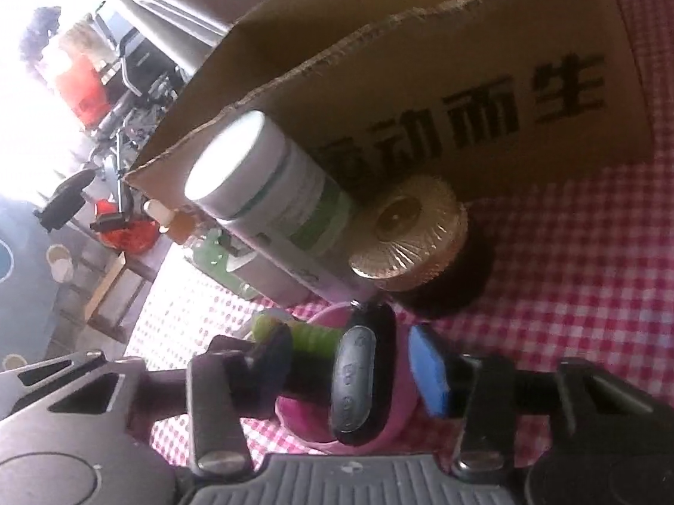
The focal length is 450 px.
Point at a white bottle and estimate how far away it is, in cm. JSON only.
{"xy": [264, 190], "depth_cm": 16.0}
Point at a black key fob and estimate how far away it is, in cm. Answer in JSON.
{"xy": [363, 370], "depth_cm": 12.6}
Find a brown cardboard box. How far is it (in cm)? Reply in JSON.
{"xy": [460, 47], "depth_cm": 12.9}
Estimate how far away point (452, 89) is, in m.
0.144
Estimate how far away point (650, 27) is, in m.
0.195
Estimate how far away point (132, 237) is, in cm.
162.4
